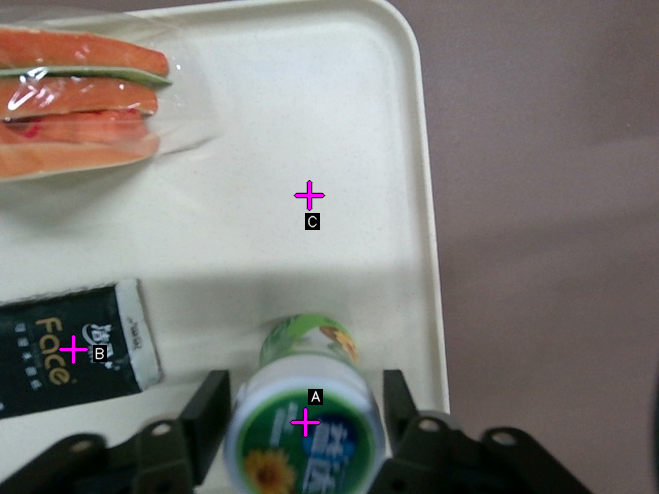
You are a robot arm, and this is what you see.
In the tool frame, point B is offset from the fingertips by 10.8 cm to the left, 0.4 cm up and 2.3 cm forward.
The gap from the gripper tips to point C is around 9.3 cm.
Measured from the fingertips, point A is 2.7 cm away.
